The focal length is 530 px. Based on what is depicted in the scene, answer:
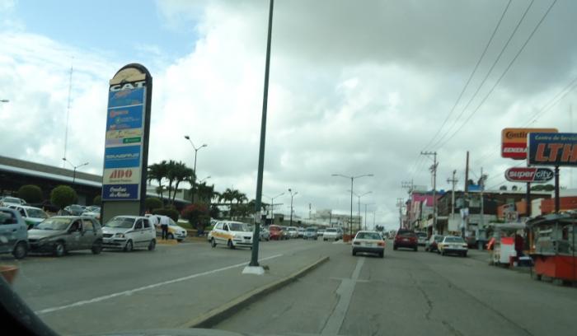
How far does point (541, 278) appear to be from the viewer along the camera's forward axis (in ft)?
68.0

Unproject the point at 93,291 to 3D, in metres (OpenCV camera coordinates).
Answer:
(-4.14, 2.62, 11.30)

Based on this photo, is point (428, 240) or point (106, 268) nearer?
point (106, 268)

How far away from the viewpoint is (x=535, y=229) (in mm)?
22641

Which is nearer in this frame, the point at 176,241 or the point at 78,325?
the point at 78,325

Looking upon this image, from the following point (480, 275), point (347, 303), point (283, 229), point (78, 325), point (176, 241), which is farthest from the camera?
point (283, 229)

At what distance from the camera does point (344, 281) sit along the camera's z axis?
16250 mm

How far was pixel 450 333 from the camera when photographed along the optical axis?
870cm

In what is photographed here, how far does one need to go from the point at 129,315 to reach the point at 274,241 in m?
47.1

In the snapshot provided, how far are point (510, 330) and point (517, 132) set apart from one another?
2900 centimetres

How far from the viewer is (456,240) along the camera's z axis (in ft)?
130

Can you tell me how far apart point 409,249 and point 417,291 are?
1360 inches

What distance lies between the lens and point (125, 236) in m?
24.7

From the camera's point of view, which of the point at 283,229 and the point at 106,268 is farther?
the point at 283,229

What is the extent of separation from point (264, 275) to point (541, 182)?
949 inches

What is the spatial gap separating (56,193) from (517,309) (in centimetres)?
5003

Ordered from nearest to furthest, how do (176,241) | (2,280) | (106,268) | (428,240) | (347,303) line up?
(2,280) < (347,303) < (106,268) < (176,241) < (428,240)

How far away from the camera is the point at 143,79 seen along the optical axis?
102 feet

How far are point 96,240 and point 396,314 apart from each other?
51.5ft

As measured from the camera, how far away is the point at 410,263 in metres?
26.4

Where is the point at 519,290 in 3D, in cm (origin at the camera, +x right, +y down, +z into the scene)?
(706, 374, 1623)

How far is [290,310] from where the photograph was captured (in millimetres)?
10188

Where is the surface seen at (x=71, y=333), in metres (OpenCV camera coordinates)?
(-2.86, 2.19, 7.00)
